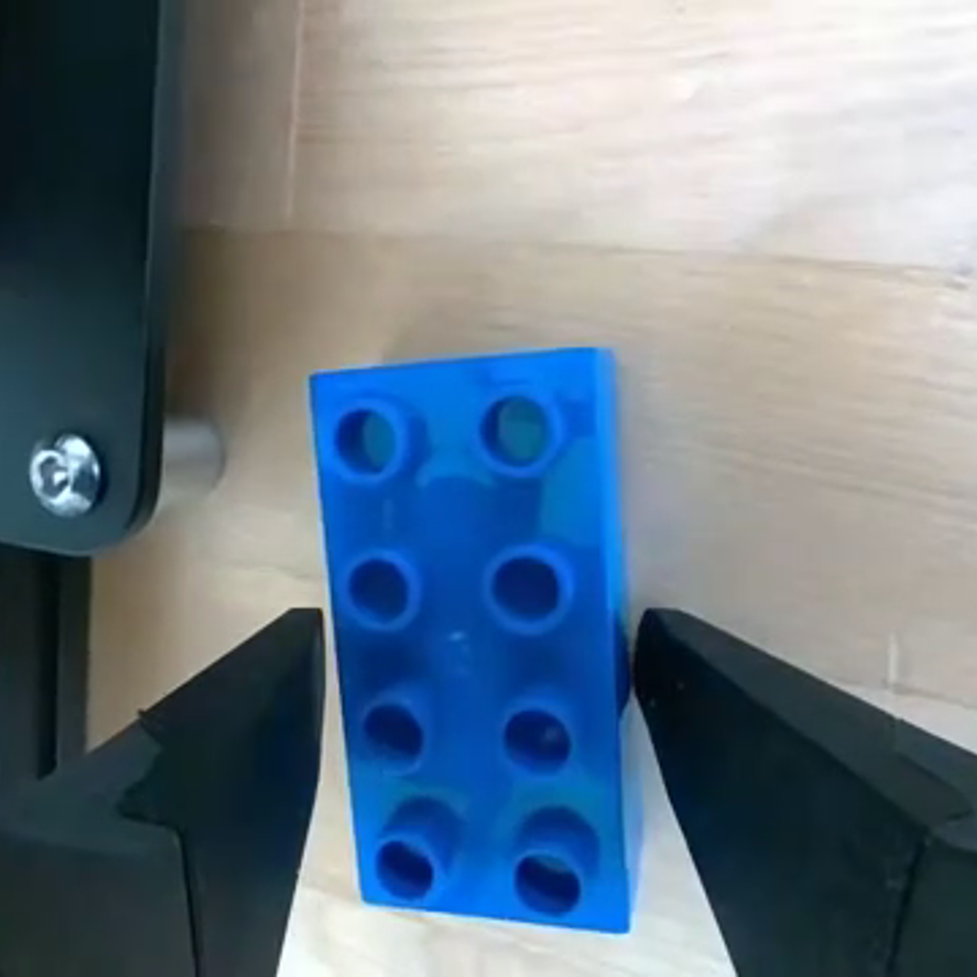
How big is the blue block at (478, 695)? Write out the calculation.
Real span ≈ 6.1 cm
Edges: (461, 361), (490, 917)
Apparent span = √((490 − 461)² + (917 − 361)²) = 557 px
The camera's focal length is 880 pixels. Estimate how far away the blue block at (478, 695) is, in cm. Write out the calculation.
Distance from the camera = focal length × real span ÷ apparent span = 880 × 6.1 ÷ 557 = 9.6 cm
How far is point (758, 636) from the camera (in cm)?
9.9
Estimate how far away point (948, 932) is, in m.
0.052
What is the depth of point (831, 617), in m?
0.096
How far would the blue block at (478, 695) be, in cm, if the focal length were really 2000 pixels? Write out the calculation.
Distance from the camera = focal length × real span ÷ apparent span = 2000 × 6.1 ÷ 557 = 21.9 cm
